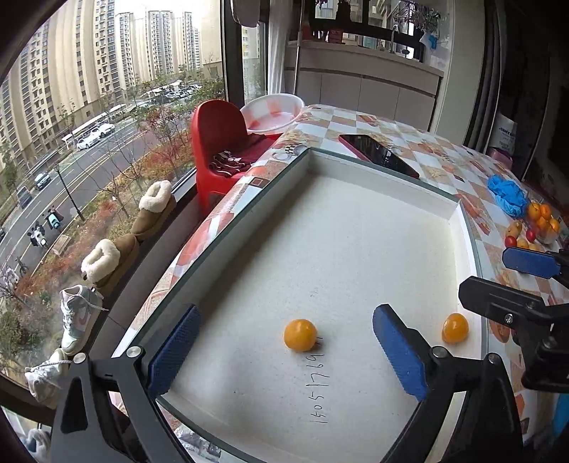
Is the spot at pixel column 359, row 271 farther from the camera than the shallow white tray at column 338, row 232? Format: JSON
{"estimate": false}
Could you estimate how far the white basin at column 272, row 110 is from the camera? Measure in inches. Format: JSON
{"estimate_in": 47.0}
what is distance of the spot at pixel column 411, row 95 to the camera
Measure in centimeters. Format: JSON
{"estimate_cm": 112.5}
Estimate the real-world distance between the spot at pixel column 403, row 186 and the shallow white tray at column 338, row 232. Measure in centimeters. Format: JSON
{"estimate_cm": 11.6}
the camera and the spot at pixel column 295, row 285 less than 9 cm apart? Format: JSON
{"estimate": false}
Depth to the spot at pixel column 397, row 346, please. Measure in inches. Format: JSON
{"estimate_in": 3.2}
